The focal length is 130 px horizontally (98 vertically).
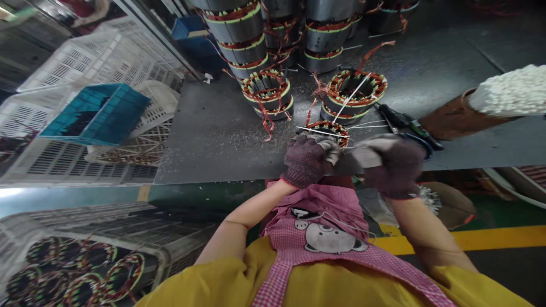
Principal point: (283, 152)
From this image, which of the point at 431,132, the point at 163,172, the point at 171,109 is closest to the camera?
the point at 431,132

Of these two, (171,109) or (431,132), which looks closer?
(431,132)

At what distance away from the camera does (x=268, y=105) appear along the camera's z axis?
14.06 inches

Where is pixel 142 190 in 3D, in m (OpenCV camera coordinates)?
(-1.413, 0.512, 1.342)

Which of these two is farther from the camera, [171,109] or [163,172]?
[171,109]

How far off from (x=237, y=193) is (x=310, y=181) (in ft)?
3.244

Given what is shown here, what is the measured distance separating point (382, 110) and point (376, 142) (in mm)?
259

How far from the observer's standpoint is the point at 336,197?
0.479m

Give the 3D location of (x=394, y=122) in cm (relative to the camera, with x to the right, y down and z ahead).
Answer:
(28.7, -10.4, 34.7)

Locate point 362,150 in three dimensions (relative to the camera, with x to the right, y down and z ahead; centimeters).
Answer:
(11.9, -0.4, 20.1)

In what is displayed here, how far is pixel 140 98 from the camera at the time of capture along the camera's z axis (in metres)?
0.505

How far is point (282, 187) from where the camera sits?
27.8 centimetres

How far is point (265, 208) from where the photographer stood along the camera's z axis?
28.1 centimetres

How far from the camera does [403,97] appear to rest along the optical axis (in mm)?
384

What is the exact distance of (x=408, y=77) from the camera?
403 mm

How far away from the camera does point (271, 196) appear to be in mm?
274

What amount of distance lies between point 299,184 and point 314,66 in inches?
19.82

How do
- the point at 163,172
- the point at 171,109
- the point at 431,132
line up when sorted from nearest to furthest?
the point at 431,132, the point at 163,172, the point at 171,109

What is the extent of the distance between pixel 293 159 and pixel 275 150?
0.383 ft

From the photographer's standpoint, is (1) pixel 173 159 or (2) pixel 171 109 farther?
(2) pixel 171 109

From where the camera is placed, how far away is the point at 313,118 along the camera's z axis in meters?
0.459

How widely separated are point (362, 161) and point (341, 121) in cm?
20.5

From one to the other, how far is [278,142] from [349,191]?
356 millimetres
